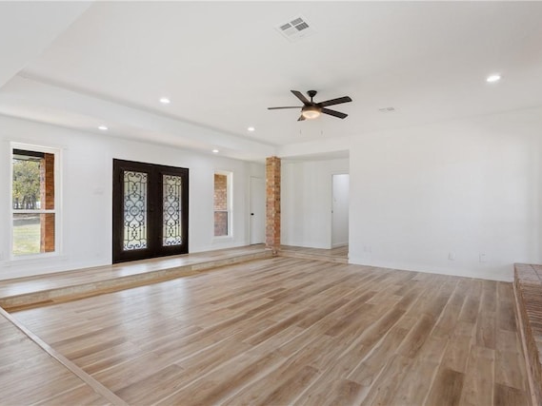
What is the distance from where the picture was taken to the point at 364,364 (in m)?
2.38

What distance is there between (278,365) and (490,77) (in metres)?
4.10

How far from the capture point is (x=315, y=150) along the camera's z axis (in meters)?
7.27

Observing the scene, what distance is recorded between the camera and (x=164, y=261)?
6342mm

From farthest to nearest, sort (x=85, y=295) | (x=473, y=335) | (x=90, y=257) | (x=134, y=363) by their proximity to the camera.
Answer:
(x=90, y=257) > (x=85, y=295) > (x=473, y=335) > (x=134, y=363)

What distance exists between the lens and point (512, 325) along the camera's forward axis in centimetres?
312

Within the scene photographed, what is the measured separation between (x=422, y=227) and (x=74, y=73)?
607 centimetres

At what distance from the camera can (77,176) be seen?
18.4 ft

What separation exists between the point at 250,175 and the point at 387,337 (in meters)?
6.83

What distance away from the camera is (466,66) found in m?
3.35

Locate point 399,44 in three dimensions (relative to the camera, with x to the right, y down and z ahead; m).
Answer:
(1.27, -1.57, 2.92)

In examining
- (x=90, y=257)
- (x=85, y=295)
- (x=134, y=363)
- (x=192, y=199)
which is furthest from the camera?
(x=192, y=199)

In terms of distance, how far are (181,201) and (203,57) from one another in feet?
15.0

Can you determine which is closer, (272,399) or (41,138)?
(272,399)

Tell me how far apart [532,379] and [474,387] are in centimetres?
38

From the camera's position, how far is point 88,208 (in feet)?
18.8

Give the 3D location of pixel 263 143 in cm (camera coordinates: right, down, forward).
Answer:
(-18, -153, 764)

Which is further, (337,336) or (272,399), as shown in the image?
(337,336)

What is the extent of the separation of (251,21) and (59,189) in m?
4.69

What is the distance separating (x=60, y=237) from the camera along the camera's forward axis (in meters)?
5.38

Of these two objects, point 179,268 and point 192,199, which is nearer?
point 179,268

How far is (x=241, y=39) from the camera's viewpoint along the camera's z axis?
289cm

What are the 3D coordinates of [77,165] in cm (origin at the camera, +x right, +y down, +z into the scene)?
(-352, -68, 559)
